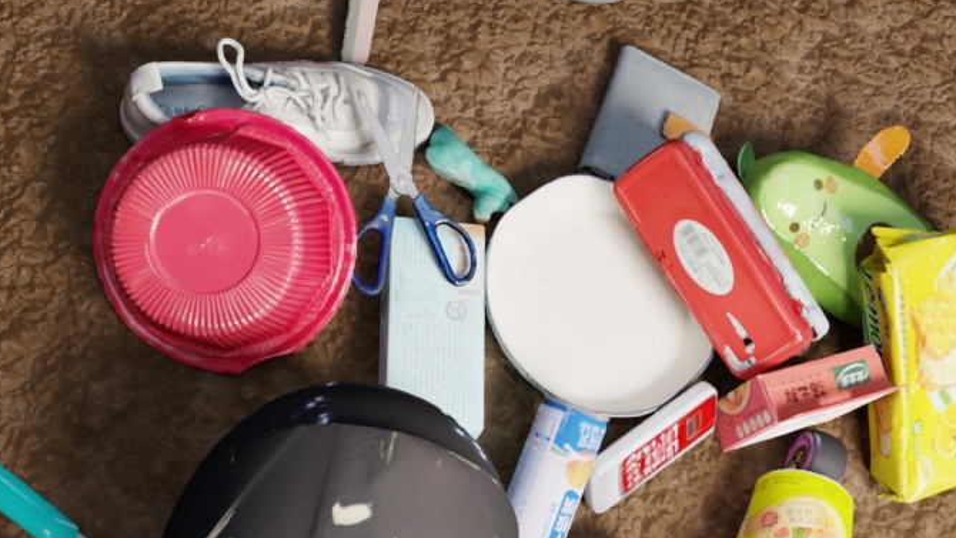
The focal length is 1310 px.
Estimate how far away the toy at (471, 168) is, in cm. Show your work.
Endpoints: (432, 131), (503, 212)
Real span ≈ 8.8 cm
Apparent span = sqrt((503 - 432)^2 + (212 - 131)^2) = 108 px
Distance = focal length * real span / apparent span = 1310 * 8.8 / 108 = 106.7 cm
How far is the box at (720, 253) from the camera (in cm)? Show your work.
Endpoints: (651, 151), (787, 360)
Real span ≈ 20.5 cm
Apparent span = sqrt((787 - 651)^2 + (360 - 151)^2) = 249 px
Distance = focal length * real span / apparent span = 1310 * 20.5 / 249 = 107.9 cm
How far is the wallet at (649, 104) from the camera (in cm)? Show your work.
Endpoints: (654, 57), (609, 181)
Real span ≈ 11.6 cm
Apparent span = sqrt((654 - 609)^2 + (181 - 57)^2) = 132 px
Distance = focal length * real span / apparent span = 1310 * 11.6 / 132 = 115.1 cm
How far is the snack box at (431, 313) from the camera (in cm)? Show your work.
Endpoints: (396, 217), (476, 437)
Real span ≈ 18.1 cm
Apparent span = sqrt((476 - 396)^2 + (437 - 217)^2) = 234 px
Distance = focal length * real span / apparent span = 1310 * 18.1 / 234 = 101.3 cm
